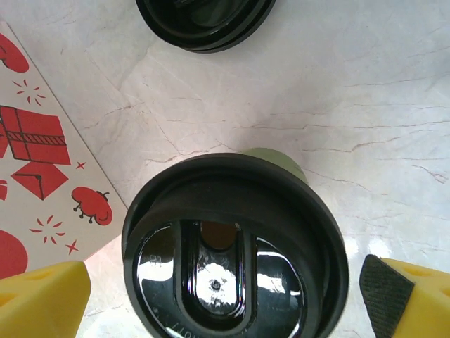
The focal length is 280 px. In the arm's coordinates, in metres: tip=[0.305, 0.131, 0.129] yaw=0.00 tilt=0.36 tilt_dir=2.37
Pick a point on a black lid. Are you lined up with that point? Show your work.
Black lid: pixel (235, 258)
Spot straight below the gripper: (231, 262)
Offset right in the picture ~ 0.001 m
Offset up in the picture ~ 0.001 m
Picture right, in the arm's axes = (cos(yaw), sin(yaw)) = (cos(0.00), sin(0.00)) = (1.000, 0.000)
Picture up, in the arm's axes = (-sin(yaw), cos(yaw)) = (0.000, 1.000)
Move = offset right * picture right + offset up * picture up = 0.001 * (1.000, 0.000) + 0.001 * (0.000, 1.000) = (0.001, 0.001) m
Target = tip + move = (0.305, 0.131) + (0.001, 0.001) = (0.306, 0.132) m
Distance to move = sqrt(0.001**2 + 0.001**2) = 0.001 m
Lined up (within 0.02 m)? 0.001 < 0.02, so yes
